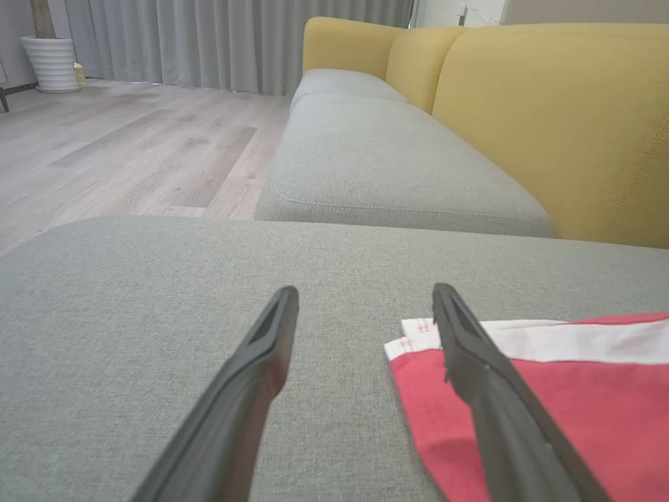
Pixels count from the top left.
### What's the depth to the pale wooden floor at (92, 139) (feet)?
about 5.9 ft

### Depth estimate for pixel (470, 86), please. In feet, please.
about 3.7 ft

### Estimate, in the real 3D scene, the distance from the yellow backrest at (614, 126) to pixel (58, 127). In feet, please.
about 8.1 ft

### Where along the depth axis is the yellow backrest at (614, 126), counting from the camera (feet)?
about 1.8 ft

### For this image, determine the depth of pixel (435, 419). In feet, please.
about 0.6 ft

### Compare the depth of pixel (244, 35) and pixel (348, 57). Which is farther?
pixel (244, 35)

